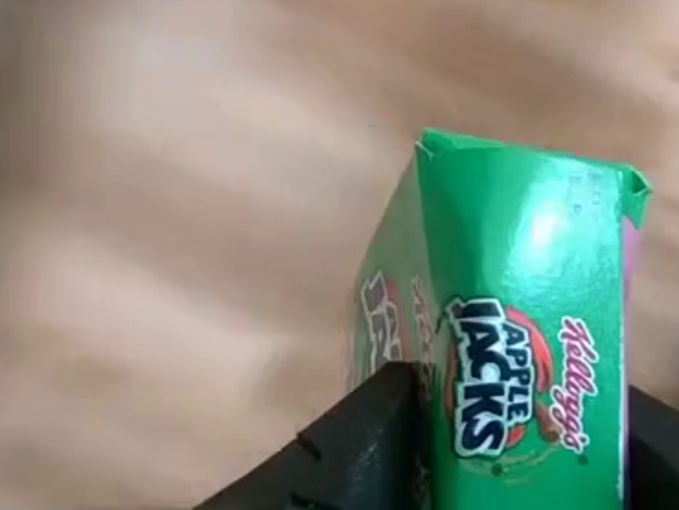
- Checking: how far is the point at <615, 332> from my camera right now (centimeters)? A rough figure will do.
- 7 cm.
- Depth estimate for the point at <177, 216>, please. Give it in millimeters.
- 290 mm.
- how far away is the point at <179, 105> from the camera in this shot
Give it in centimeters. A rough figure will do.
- 28 cm.
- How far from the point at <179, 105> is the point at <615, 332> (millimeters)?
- 246 mm.
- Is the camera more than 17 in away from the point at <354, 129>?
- No.
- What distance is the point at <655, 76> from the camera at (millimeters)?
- 234 mm.
